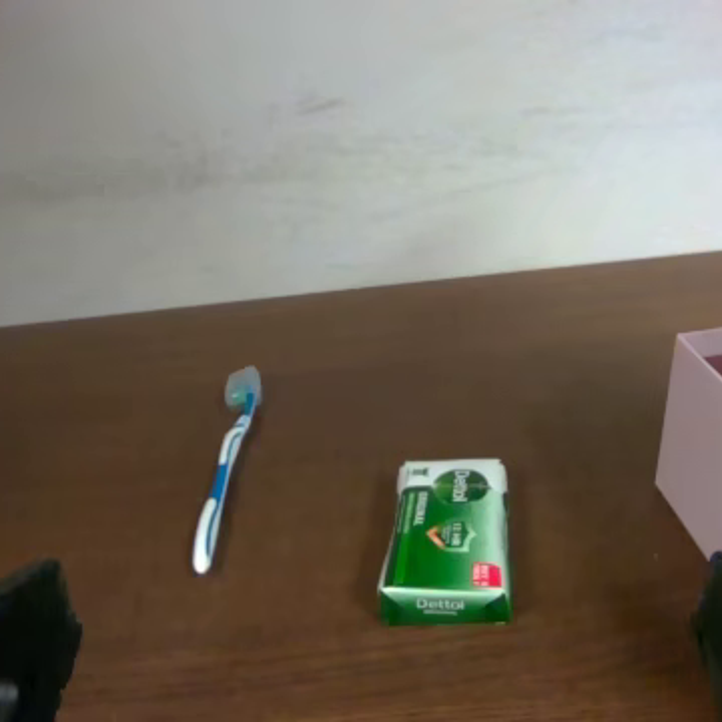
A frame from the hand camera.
Need to know: does aligning with the green packet at (444, 574) require a leftward move of the jaws? Return a boolean. Answer: False
Measure the sideways offset of the toothbrush at (243, 390) from the jaws. Report lengths in centimetres. Answer: 10.5 centimetres left.
Please estimate how far the toothbrush at (243, 390) lies ahead of the gripper tips along its pointing axis. Report lengths in centimetres. Answer: 33.7 centimetres.
Robot, how far forward along the tool axis is the green packet at (444, 574) from your fingertips? Report lengths in centimetres. Answer: 14.1 centimetres.
